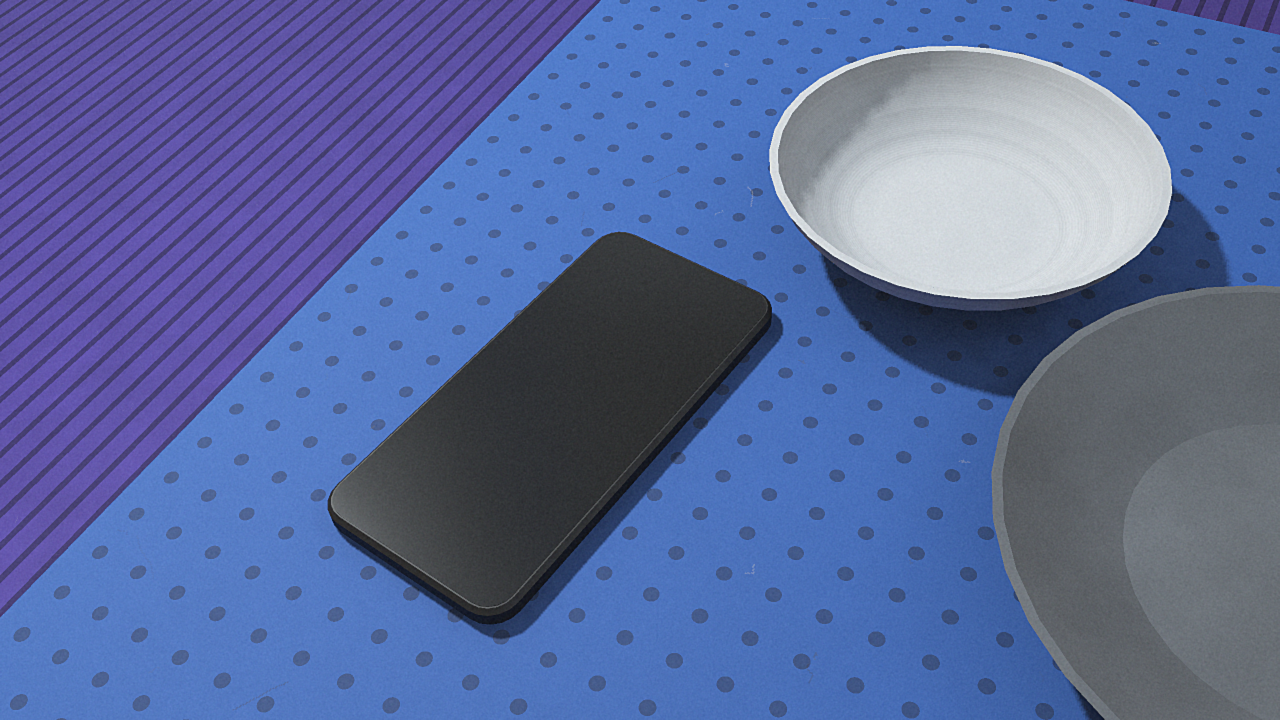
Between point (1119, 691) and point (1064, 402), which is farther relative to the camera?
point (1064, 402)

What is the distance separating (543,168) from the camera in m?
0.497

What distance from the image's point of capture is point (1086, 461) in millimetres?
375

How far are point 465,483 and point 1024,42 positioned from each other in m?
0.319

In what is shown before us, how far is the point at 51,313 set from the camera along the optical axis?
4.394ft

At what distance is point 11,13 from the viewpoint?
1745 mm

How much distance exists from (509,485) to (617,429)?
0.039 meters

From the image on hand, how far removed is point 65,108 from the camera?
158.7cm

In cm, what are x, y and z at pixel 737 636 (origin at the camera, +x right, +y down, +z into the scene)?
(2.8, 7.9, 35.4)

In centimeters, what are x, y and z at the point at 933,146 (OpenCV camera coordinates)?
(11.4, -8.3, 48.5)

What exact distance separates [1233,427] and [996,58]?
17.1 centimetres

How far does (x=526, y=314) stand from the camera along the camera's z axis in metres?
0.432

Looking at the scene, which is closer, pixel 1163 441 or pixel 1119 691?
pixel 1119 691

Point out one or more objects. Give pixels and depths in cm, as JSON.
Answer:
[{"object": "bowl", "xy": [969, 176], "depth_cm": 47.5}]

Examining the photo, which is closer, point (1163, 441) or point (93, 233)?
point (1163, 441)

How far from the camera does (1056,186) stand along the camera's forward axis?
1.525 ft

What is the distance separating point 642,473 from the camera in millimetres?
394

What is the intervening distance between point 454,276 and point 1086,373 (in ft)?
0.728
